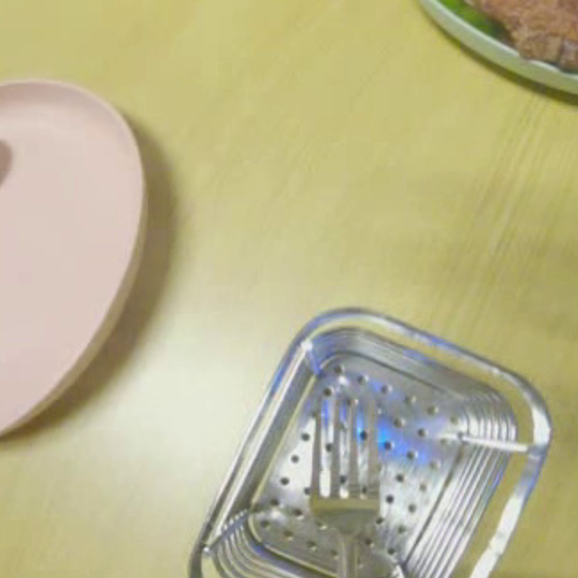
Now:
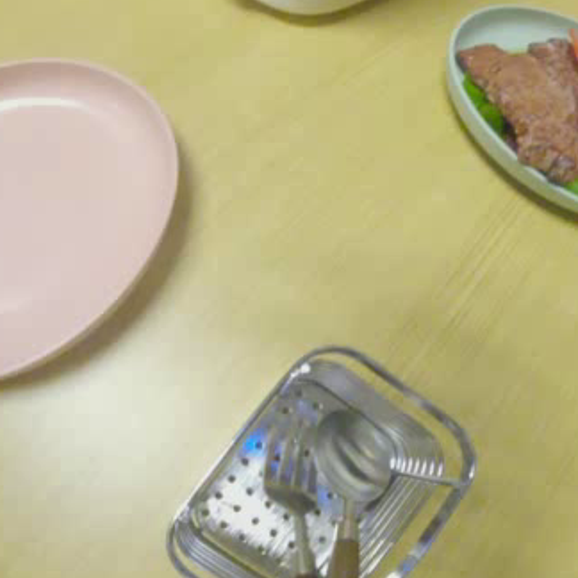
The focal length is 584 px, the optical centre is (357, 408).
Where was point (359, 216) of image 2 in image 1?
[360, 156]
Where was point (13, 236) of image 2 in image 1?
out of view
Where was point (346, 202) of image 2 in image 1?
[342, 144]
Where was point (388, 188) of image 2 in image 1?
[383, 118]
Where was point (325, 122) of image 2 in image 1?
[292, 67]
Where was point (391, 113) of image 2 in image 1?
[362, 41]
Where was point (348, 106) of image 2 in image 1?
[312, 45]
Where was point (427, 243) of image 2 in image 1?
[446, 168]
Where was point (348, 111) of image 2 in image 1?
[314, 50]
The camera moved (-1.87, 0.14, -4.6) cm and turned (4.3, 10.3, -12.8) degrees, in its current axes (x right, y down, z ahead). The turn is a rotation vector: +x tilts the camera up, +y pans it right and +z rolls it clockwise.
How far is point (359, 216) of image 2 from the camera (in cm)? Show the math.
Same point in image 1: (360, 156)
Lens distortion: too large to triangulate
Depth by eye: about 32.4 cm
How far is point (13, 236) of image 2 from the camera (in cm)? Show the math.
Same point in image 1: out of view, so can't triangulate
Depth by eye: about 27.5 cm
